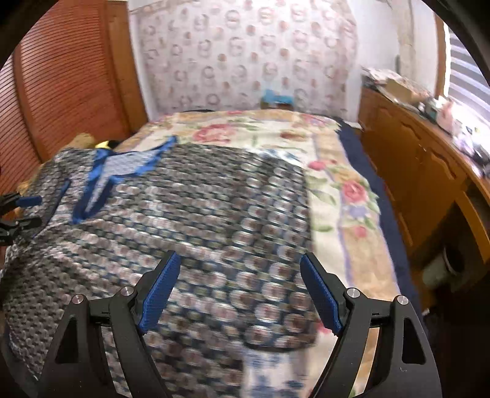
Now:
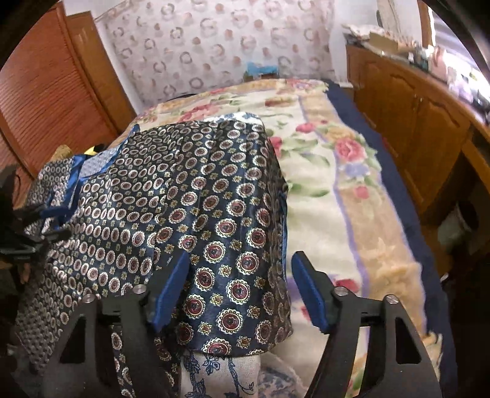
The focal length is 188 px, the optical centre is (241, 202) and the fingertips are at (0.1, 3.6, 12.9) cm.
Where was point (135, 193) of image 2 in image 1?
[187, 208]
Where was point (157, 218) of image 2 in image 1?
[220, 237]
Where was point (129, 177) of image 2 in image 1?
[175, 189]
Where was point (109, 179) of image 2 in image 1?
[152, 186]
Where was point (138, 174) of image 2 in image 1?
[187, 189]
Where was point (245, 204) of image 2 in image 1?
[297, 235]
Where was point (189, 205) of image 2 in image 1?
[253, 231]
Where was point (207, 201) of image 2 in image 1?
[268, 229]
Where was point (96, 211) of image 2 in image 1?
[139, 216]
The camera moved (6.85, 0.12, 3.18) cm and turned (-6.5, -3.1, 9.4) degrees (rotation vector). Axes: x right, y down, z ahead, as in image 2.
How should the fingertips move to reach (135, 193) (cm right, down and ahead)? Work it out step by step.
Same point in image 1: (187, 208)
Lens distortion: too large to triangulate
Depth ≈ 18.7 cm
Right of the camera ≈ -11.8 cm
Down from the camera ≈ -0.9 cm
From the fingertips = (right, down, depth) - fingertips = (-11.8, -0.9, 18.7) - (0.1, 3.6, 12.9) = (-11.9, -4.5, 5.8) cm
Between the fingers? no
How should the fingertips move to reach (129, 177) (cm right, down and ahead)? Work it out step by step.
Same point in image 1: (175, 189)
Lens distortion: too large to triangulate
Depth ≈ 20.9 cm
Right of the camera ≈ -14.4 cm
Down from the camera ≈ -3.2 cm
From the fingertips = (right, down, depth) - fingertips = (-14.4, -3.2, 20.9) - (0.1, 3.6, 12.9) = (-14.5, -6.8, 8.0) cm
Between the fingers? no
